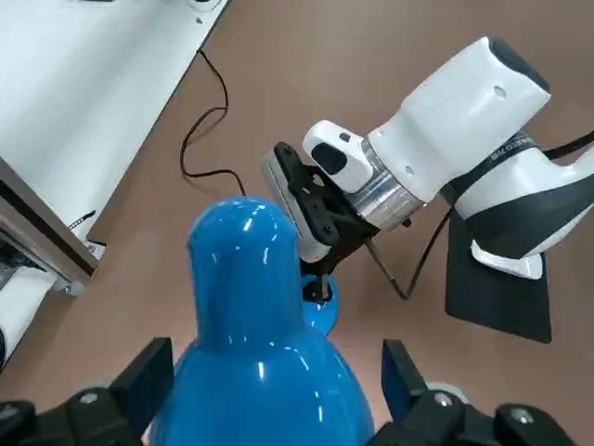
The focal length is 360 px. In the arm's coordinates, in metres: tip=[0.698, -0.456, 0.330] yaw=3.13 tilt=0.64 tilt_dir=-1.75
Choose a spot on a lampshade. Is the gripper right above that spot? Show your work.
Lampshade: pixel (265, 373)
Where the gripper would land: (279, 345)
Gap right in the image ≈ -0.006 m
Gap up in the image ≈ -0.012 m
Image right, in the arm's axes = (cos(yaw), sin(yaw)) = (cos(3.13), sin(3.13)) = (-1.000, 0.012)
Image up, in the arm's axes = (-sin(yaw), cos(yaw)) = (-0.012, -1.000)
Move = gap right × image right + gap up × image up = -0.006 × (-1.000, 0.012) + (-0.012) × (-0.012, -1.000) = (0.006, 0.012) m
Goal = tip + move = (0.698, -0.456) + (0.006, 0.012) = (0.704, -0.444) m
Length of the move = √(0.006² + 0.012²) = 0.013 m
Lined up (within 0.02 m)? 0.013 < 0.02, so yes
